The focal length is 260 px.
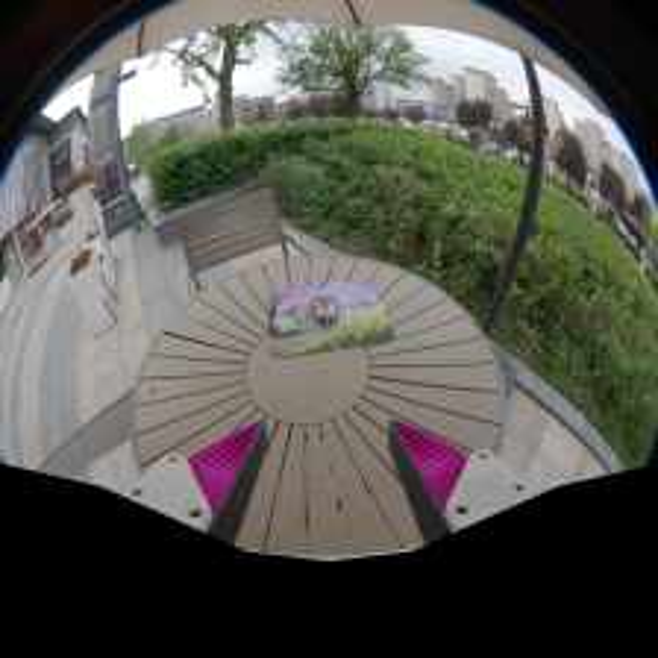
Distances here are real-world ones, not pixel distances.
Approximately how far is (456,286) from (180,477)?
1828 mm

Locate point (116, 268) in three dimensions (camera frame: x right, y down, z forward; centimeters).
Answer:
(-302.0, -84.0, 258.7)

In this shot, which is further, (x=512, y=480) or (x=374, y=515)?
(x=374, y=515)

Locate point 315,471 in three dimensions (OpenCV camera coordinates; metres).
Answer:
(-0.022, 0.228, 0.364)

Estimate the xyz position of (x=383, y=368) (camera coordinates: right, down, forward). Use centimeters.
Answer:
(10.6, 8.0, 49.6)

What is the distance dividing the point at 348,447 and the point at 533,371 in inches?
61.59

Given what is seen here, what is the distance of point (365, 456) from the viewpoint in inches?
14.83

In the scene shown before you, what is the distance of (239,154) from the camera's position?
111.20 inches

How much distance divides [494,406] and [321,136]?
4.122 meters

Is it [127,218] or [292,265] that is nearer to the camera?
[292,265]

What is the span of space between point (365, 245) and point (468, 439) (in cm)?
206.0

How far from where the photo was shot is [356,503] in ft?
1.062

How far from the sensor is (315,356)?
1.719ft

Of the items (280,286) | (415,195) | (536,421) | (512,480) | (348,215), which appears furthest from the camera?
(348,215)

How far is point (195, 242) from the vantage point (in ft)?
3.387

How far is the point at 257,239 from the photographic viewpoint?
115.7 cm

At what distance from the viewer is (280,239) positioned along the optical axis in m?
1.205

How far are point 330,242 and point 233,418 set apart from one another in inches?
87.01

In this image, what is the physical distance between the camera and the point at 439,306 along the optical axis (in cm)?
61.1

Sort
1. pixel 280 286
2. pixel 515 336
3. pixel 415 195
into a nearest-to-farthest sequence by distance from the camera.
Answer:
pixel 280 286 → pixel 515 336 → pixel 415 195

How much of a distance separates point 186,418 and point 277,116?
5.911m

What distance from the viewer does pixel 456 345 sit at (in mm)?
523

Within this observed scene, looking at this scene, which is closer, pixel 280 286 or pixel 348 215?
pixel 280 286
